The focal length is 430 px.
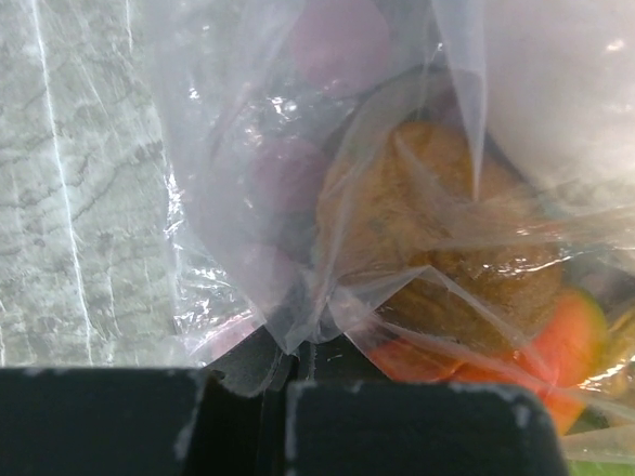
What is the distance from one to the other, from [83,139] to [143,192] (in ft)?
0.076

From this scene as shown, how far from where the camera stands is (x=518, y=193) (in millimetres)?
133

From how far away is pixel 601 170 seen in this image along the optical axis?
128 mm

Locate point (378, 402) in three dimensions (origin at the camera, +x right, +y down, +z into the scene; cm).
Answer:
(0.5, 1.3, 3.2)

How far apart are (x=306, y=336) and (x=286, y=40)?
80 mm

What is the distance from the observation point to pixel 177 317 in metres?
0.173

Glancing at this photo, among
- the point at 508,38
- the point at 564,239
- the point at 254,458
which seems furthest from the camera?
the point at 564,239

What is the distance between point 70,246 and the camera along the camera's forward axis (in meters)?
0.155

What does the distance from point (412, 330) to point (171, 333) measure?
0.333 feet

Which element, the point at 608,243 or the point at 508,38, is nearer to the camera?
the point at 508,38

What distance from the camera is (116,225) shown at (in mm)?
149

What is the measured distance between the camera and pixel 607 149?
0.126 metres

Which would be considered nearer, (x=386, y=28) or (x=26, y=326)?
(x=386, y=28)

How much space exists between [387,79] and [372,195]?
0.034 meters

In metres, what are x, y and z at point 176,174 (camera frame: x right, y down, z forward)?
(-0.046, -0.020, 0.138)

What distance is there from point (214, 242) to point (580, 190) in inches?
4.86

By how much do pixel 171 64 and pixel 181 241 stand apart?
6.0cm

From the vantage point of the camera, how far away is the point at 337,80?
0.399 ft

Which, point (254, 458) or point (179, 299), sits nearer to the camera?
point (254, 458)

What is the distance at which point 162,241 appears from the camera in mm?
152

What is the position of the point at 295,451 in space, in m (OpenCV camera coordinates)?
(-0.002, 0.015, 0.030)

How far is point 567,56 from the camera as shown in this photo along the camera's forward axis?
0.375 feet

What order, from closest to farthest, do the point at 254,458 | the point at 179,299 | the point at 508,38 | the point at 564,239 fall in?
1. the point at 254,458
2. the point at 508,38
3. the point at 564,239
4. the point at 179,299
